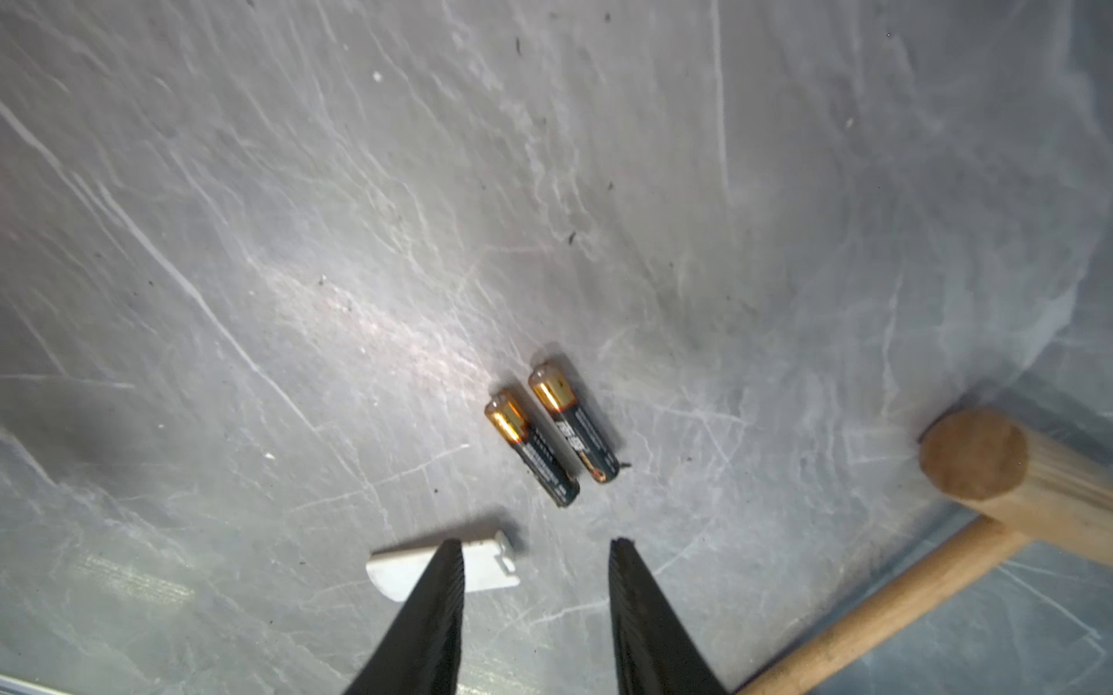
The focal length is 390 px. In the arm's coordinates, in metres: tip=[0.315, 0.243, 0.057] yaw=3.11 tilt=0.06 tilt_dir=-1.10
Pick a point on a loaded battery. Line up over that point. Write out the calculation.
Loaded battery: pixel (504, 411)
Going straight down, the gripper lands at: (542, 457)
Offset right in the image ≈ -0.012 m
Offset up in the image ≈ 0.017 m
Image right, in the arm's axes = (cos(yaw), sin(yaw)) = (cos(3.11), sin(3.11)) = (-1.000, 0.032)
Image up, in the arm's axes = (-sin(yaw), cos(yaw)) = (-0.032, -1.000)
Move = offset right × image right + offset up × image up = -0.012 × (-1.000, 0.032) + 0.017 × (-0.032, -1.000) = (0.011, -0.017) m
New position = tip + move = (0.315, 0.243) + (0.011, -0.017) = (0.326, 0.226) m
Distance to move = √(0.011² + (-0.017)²) = 0.02025 m
Lined up already (within 0.02 m)? 0.02025 ≥ 0.02, so no
